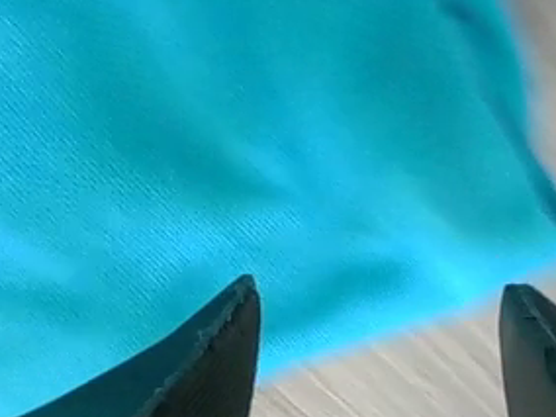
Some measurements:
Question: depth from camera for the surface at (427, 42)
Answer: 0.188 m

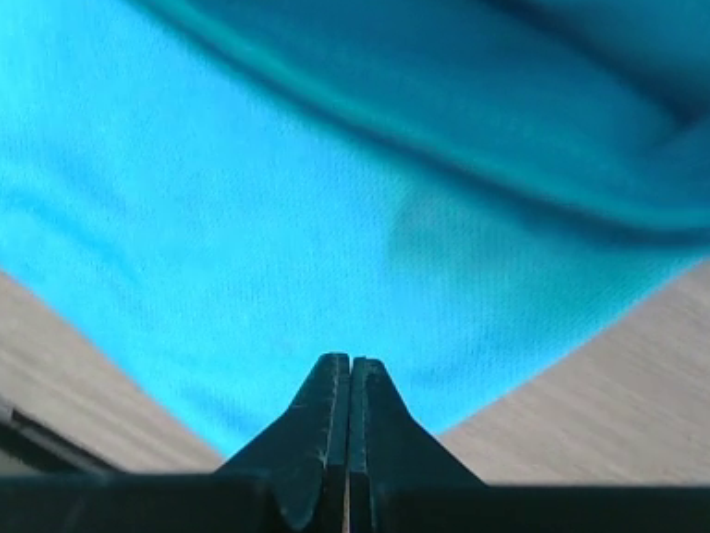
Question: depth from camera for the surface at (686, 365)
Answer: 0.180 m

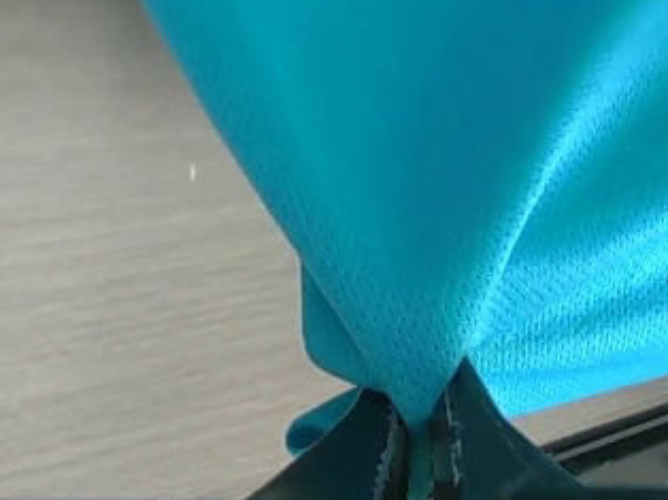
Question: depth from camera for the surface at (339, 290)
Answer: 0.126 m

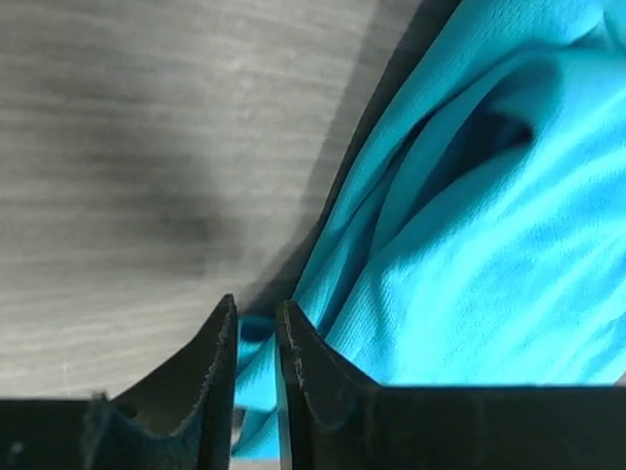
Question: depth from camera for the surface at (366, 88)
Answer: 0.142 m

